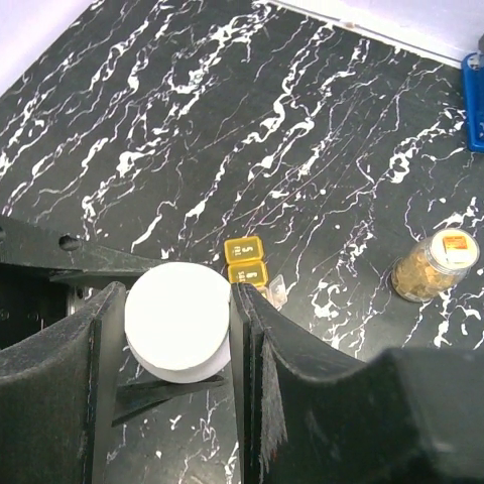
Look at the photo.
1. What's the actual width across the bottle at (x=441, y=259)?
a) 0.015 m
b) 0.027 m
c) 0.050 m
c
